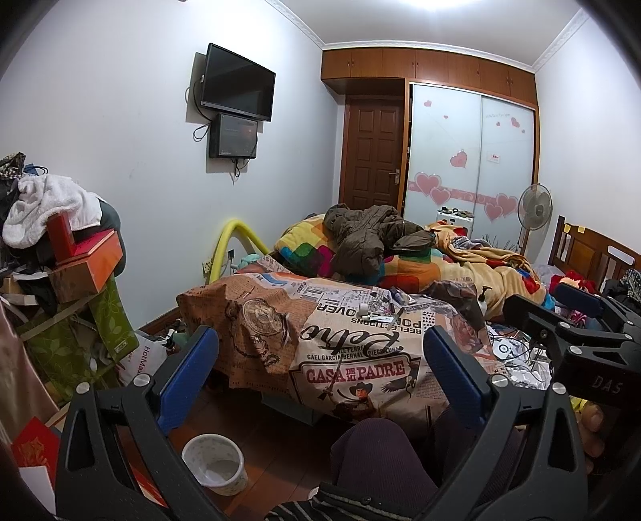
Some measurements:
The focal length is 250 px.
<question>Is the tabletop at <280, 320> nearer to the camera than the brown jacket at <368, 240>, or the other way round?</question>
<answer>Comparing the brown jacket at <368, 240> and the tabletop at <280, 320>, the smaller distance from the camera belongs to the tabletop.</answer>
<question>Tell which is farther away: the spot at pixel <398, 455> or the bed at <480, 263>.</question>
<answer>In this photo, of the spot at pixel <398, 455> and the bed at <480, 263>, the more distant one is the bed at <480, 263>.</answer>
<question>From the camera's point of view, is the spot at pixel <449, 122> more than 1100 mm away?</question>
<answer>yes</answer>
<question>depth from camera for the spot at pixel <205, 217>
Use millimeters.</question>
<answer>The range from the camera to the spot at pixel <205, 217> is 1431 mm.</answer>
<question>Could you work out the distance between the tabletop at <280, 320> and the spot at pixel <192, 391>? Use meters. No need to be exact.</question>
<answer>The segment joining the tabletop at <280, 320> and the spot at pixel <192, 391> has a length of 0.62 m.</answer>
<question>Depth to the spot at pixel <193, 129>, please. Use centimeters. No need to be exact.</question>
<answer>From where the picture was taken, the spot at pixel <193, 129> is about 115 cm away.</answer>
